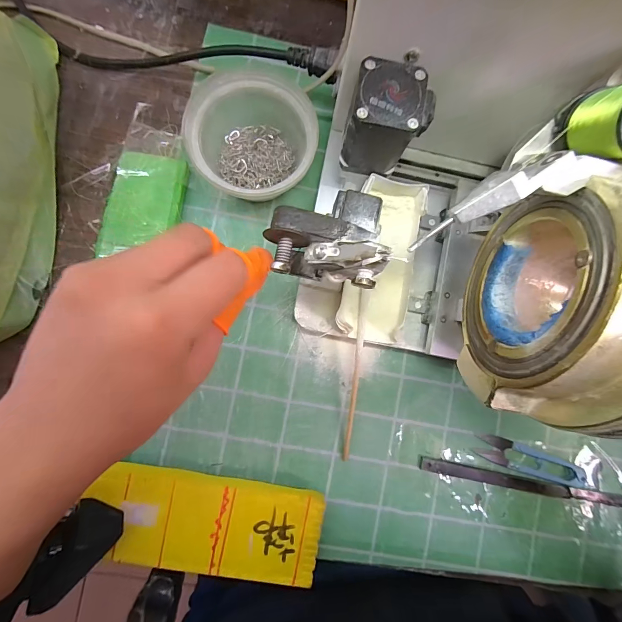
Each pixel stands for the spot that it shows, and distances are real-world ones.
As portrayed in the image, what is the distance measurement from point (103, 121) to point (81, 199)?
73 millimetres

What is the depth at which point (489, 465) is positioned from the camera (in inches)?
11.57

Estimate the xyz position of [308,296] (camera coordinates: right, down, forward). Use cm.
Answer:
(-0.2, -1.2, 27.0)

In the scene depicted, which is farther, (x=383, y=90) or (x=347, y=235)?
(x=383, y=90)

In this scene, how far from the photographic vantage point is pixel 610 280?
109 millimetres

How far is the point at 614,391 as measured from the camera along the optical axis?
4.72 inches

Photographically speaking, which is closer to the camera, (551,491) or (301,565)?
(301,565)

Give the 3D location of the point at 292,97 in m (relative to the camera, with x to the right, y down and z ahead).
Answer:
(-0.015, -0.166, 0.253)

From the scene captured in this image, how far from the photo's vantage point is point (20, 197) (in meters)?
0.25

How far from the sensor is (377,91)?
19.3 centimetres

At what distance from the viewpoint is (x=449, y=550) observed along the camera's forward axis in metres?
0.29

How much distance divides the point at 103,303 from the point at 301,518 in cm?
22.6

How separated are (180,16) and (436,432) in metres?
0.45

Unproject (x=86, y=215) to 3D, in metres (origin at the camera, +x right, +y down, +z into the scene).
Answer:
(-0.197, -0.083, 0.285)

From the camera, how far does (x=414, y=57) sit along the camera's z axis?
0.20 m

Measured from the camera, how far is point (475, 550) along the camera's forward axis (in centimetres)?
28.8

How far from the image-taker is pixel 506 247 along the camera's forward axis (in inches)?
6.67

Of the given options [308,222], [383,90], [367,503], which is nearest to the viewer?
[308,222]

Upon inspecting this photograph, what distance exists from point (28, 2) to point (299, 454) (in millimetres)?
466

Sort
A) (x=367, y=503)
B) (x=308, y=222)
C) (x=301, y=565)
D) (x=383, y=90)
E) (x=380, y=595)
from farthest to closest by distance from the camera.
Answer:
(x=380, y=595)
(x=367, y=503)
(x=301, y=565)
(x=383, y=90)
(x=308, y=222)

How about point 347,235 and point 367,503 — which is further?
point 367,503

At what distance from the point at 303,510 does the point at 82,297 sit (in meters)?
0.23

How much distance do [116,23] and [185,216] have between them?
0.19m
